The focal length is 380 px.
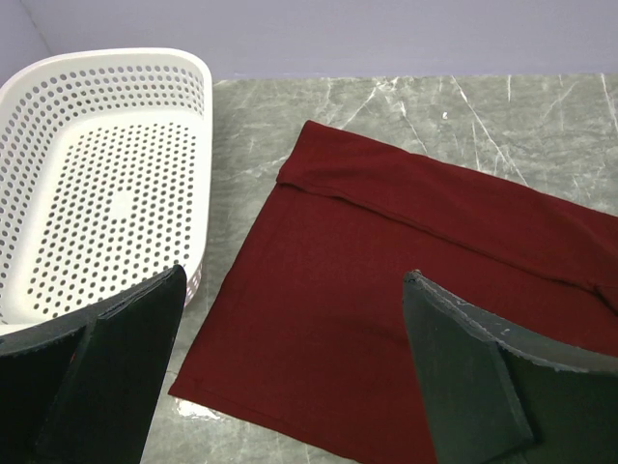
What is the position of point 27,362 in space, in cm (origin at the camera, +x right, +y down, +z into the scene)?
(-5.0, 2.3, 6.7)

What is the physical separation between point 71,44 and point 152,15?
0.132 metres

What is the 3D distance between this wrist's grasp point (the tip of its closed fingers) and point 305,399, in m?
0.231

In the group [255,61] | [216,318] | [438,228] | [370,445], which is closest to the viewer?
[370,445]

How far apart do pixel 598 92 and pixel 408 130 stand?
315mm

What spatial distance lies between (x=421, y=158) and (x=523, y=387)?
17.65 inches

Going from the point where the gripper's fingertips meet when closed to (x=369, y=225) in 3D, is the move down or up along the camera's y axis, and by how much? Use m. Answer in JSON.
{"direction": "up", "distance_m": 0.028}

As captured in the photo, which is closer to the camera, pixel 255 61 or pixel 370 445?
pixel 370 445

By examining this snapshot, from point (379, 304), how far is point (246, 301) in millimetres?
135

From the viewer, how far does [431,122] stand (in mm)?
530

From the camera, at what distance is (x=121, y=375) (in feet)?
0.327

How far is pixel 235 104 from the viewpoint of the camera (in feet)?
1.783

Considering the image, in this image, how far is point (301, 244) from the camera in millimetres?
423

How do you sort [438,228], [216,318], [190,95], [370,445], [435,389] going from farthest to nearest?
1. [190,95]
2. [438,228]
3. [216,318]
4. [370,445]
5. [435,389]

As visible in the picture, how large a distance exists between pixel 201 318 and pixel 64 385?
0.313 m

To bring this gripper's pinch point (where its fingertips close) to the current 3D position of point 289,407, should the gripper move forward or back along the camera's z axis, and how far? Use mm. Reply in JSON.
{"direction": "forward", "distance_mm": 187}

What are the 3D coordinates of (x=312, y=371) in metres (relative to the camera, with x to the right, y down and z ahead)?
(0.004, 0.128, 0.352)

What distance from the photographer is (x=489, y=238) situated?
42.5 centimetres

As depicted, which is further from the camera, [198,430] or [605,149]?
[605,149]

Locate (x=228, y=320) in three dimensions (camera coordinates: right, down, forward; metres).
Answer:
(-0.079, 0.086, 0.378)

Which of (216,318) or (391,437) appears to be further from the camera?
(216,318)

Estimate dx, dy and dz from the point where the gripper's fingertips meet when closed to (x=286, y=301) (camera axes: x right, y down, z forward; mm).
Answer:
(-16, 51, 239)

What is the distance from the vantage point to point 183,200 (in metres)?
0.445

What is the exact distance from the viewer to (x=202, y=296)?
392mm

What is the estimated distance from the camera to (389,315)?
1.248 feet

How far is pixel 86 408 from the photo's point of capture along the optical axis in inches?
3.34

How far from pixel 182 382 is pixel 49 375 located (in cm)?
30.2
